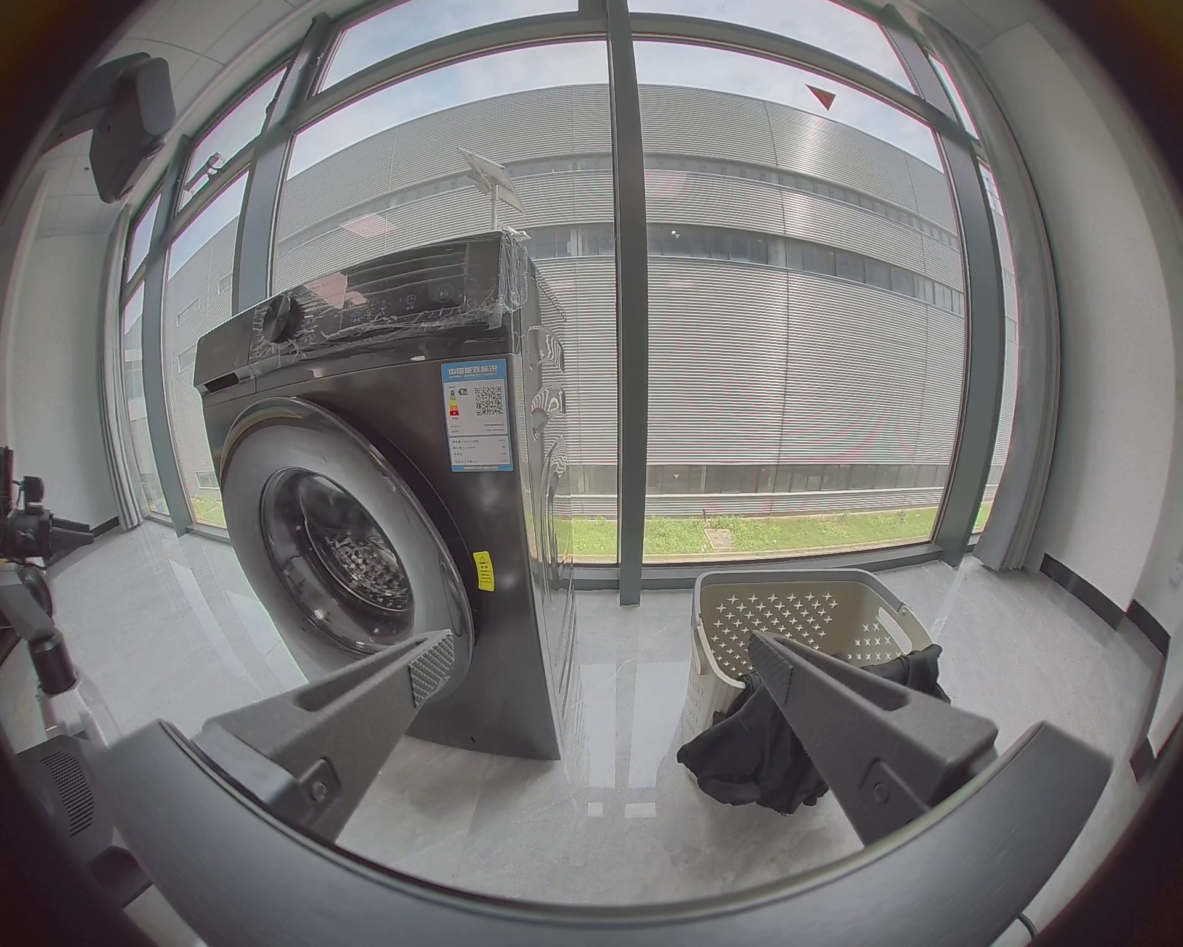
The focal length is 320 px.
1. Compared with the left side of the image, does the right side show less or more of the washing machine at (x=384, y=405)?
less
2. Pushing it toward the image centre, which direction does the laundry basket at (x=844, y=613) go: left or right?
left
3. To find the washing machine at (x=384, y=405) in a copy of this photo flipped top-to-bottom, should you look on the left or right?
left
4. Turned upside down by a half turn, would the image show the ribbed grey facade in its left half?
yes
